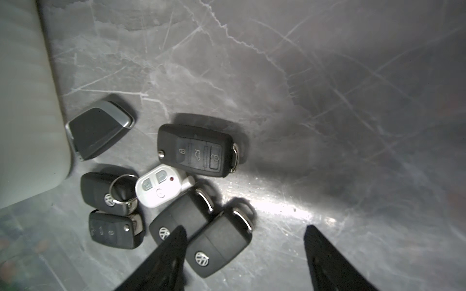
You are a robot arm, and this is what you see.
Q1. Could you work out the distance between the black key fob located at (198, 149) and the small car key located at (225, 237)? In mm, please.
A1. Estimated: 69 mm.

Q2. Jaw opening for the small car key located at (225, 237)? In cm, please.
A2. I'd put it at 3.2 cm.

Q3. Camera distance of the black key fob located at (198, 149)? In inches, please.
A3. That's 5.0 in.

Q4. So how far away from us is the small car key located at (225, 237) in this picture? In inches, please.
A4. Depth: 5.1 in.

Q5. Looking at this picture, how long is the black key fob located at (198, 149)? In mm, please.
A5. Approximately 68 mm.

